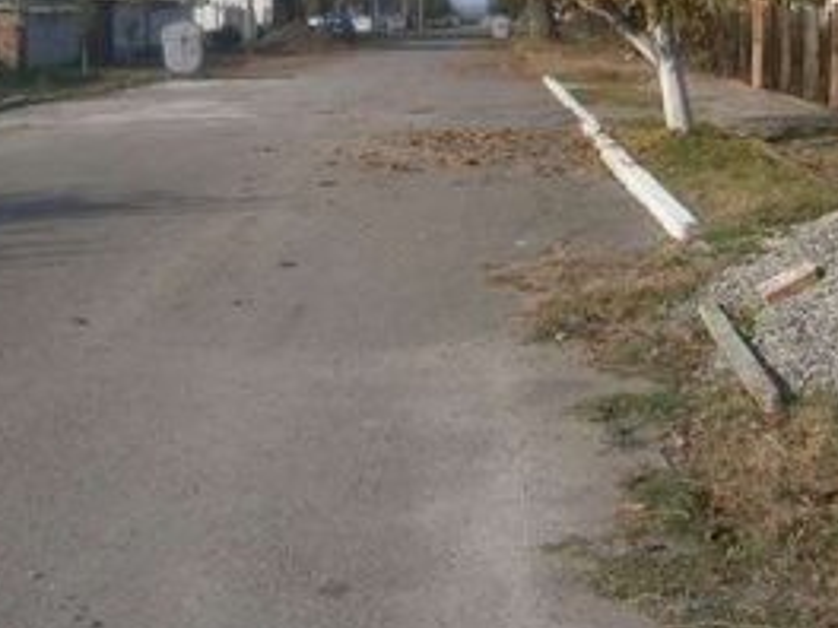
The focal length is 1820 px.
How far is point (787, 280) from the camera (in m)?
9.844
